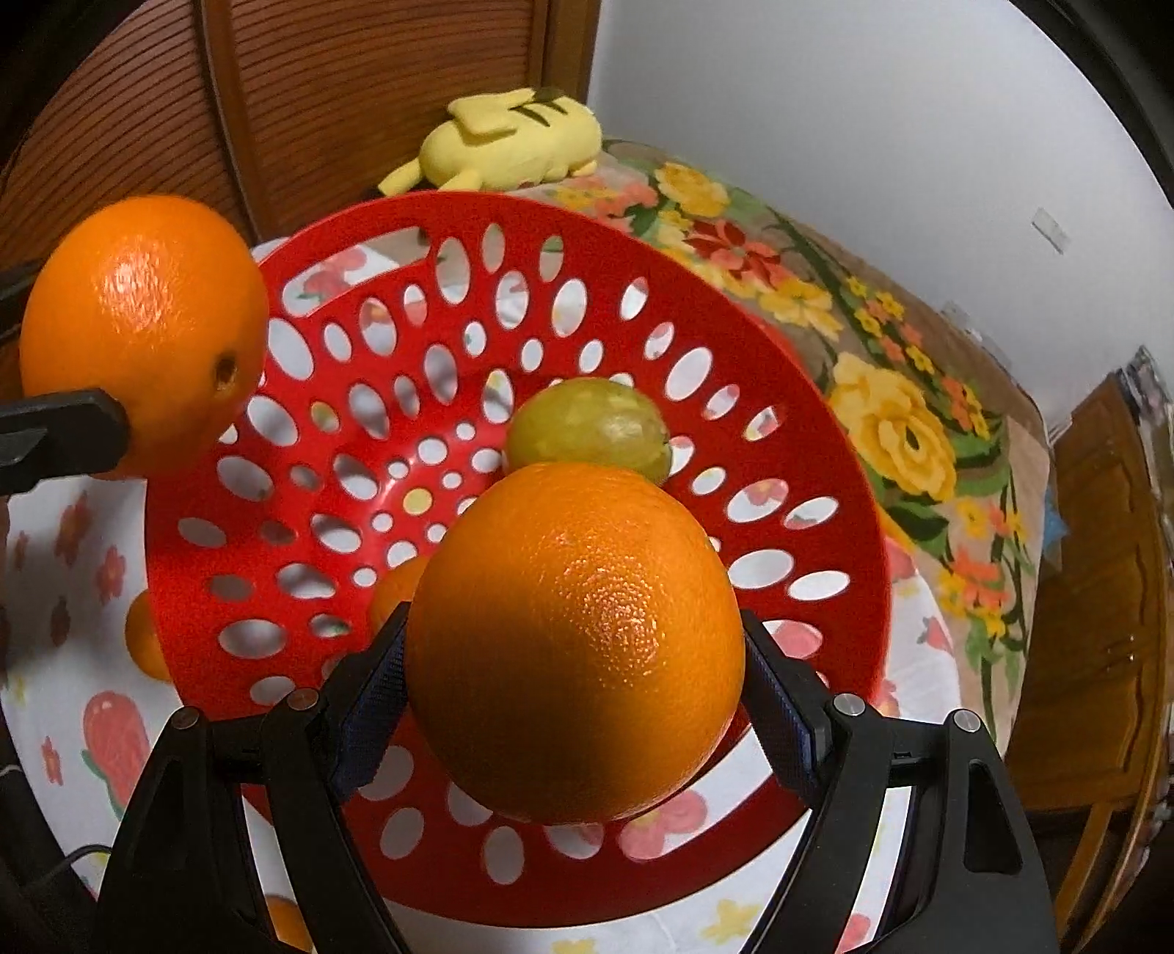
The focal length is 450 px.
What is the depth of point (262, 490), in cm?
14.7
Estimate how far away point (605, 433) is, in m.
0.160
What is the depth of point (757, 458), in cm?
16.3
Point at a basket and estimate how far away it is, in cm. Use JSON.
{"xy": [478, 206], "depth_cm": 16.6}
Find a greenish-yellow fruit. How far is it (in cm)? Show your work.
Location: (588, 428)
Edge pixels: (512, 420), (669, 434)
Apparent size = sqrt((669 - 512)^2 + (434 - 420)^2) = 158 px
Actual size: about 6.1 cm
Distance from the camera = focal length * actual size / apparent size = 450 * 6.1 / 158 = 17.4 cm
